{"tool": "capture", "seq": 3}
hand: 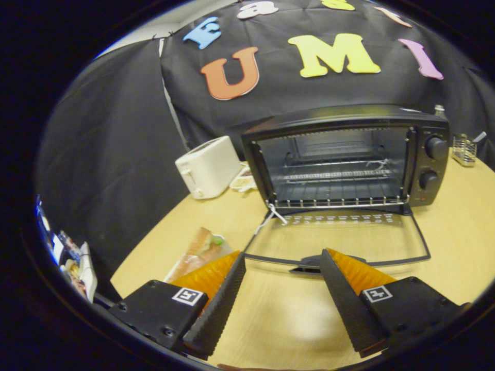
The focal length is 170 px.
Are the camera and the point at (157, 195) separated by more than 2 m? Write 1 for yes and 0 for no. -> 0
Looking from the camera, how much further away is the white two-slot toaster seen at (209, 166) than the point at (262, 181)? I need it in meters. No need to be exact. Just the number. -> 0.17
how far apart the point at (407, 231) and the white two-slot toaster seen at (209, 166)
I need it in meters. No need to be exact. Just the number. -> 0.49
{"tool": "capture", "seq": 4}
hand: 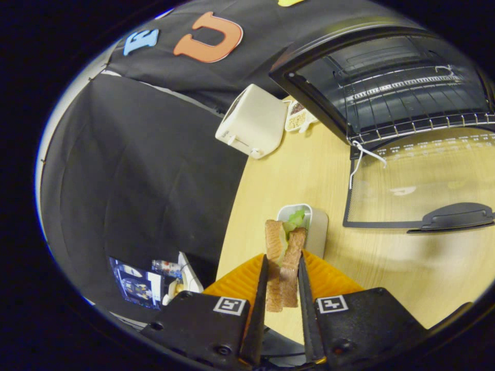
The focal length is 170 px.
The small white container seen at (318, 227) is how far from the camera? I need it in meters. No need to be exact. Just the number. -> 0.20
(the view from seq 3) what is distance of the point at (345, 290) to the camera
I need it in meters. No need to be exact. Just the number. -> 0.07
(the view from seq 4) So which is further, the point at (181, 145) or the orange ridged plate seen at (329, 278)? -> point at (181, 145)
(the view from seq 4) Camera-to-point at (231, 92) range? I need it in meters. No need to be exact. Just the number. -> 0.64
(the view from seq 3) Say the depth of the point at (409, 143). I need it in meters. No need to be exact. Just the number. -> 0.14
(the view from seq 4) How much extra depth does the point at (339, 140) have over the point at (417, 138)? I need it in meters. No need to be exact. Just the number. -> 0.14
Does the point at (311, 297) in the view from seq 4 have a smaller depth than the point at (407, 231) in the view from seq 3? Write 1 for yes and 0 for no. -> 1
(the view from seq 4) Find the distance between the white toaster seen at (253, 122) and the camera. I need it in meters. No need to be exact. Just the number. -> 0.36
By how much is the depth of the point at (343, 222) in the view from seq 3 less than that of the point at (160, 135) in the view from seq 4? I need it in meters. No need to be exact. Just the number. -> 0.48
